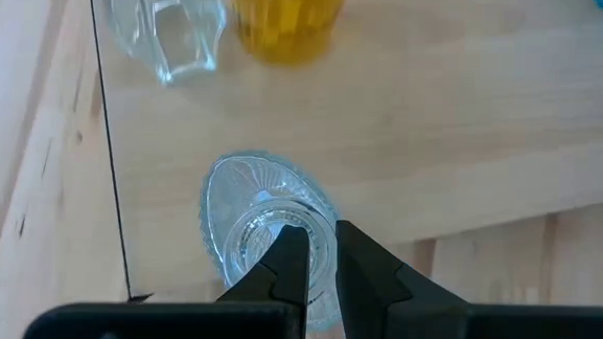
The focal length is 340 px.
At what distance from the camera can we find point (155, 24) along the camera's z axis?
0.211m

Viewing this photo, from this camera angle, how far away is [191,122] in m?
0.207

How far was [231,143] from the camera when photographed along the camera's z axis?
0.683ft

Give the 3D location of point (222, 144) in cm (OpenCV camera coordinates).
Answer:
(-4.9, -1.5, 20.7)

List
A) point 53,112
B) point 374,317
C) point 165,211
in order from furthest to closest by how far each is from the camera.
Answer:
point 53,112, point 165,211, point 374,317

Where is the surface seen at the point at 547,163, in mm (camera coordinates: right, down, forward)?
(167, -4, 232)

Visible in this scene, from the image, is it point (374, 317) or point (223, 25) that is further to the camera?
point (223, 25)

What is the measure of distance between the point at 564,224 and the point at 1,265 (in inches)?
16.65

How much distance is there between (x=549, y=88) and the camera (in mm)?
239

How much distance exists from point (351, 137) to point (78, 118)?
197 millimetres

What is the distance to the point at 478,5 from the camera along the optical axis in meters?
0.241

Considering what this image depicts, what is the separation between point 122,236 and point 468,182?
219 millimetres

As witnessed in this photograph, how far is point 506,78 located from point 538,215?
0.311 feet

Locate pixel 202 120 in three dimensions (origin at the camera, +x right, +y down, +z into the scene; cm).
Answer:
(-6.1, -3.0, 20.8)

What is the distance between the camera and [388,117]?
22.3 cm

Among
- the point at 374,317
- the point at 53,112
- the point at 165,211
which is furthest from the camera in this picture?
the point at 53,112

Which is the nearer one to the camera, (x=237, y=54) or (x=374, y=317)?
(x=374, y=317)

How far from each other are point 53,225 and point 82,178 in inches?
1.48

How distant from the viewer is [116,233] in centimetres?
23.5

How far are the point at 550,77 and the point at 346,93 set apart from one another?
0.483 feet

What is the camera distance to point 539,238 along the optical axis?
0.271 m

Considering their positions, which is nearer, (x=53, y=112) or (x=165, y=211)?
(x=165, y=211)

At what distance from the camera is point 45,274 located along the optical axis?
22.6 centimetres
